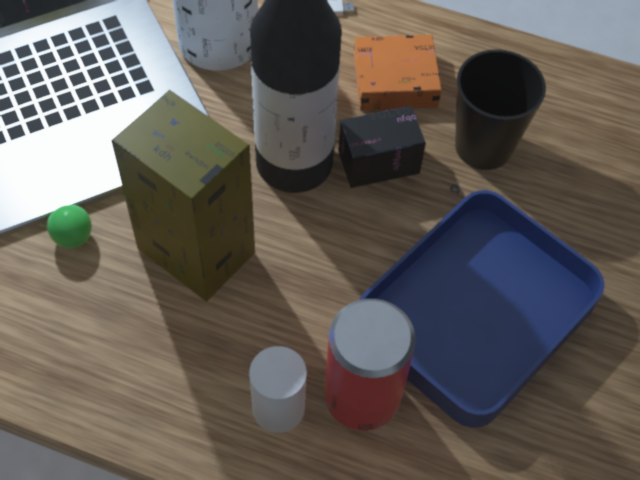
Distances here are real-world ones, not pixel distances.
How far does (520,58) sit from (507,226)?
0.157 metres

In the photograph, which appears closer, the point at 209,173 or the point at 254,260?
the point at 209,173

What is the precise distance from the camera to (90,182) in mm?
971

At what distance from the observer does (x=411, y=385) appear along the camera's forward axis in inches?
34.97

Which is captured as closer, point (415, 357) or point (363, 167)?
point (415, 357)

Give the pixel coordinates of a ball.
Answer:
(69, 226)

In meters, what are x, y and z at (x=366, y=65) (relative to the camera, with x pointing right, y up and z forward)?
(0.047, 0.176, 1.032)

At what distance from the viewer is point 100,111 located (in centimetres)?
101.4

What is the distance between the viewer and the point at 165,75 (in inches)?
40.94

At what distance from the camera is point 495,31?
1.099m

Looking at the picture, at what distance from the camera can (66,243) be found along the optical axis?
925 millimetres

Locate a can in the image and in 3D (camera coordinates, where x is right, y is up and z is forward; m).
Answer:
(367, 363), at (0.035, -0.092, 0.765)

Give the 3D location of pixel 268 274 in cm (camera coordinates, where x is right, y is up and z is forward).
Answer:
(-4.7, -3.2, 94.0)

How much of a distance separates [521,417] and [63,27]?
608 millimetres

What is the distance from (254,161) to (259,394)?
0.926 ft

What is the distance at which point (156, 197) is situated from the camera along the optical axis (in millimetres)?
823

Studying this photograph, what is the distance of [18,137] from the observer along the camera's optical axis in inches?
39.15

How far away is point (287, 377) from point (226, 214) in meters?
0.144
